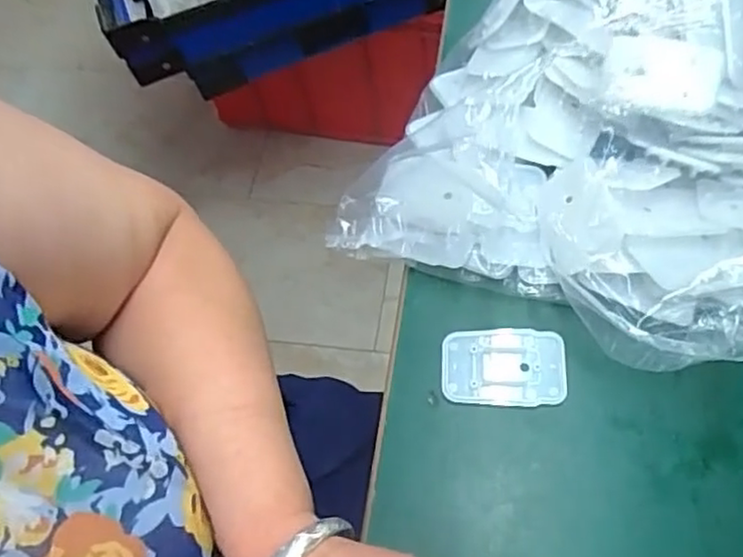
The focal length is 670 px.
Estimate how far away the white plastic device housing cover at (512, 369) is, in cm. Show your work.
Edges: (440, 368), (566, 369)
Physical size ≈ 7.2 cm
Size in the image = sqrt((566 - 440)^2 + (369 - 368)^2) = 126 px
Distance = focal length * physical size / size in the image = 670 * 7.2 / 126 = 38.3 cm
